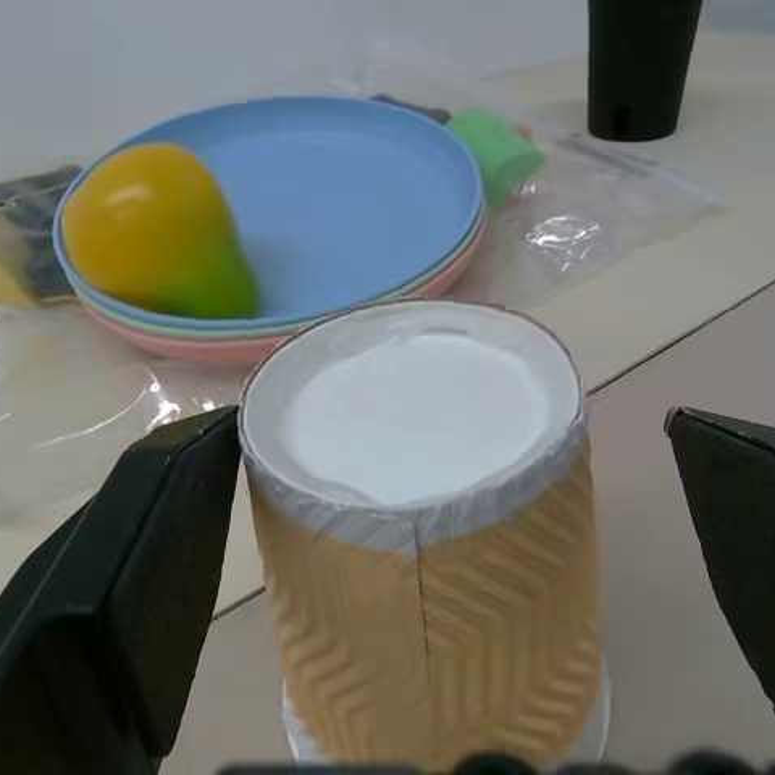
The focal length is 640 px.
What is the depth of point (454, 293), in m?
0.279
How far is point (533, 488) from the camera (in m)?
0.083
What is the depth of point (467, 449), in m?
0.089
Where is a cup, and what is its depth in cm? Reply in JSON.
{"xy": [640, 39], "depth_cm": 40.1}
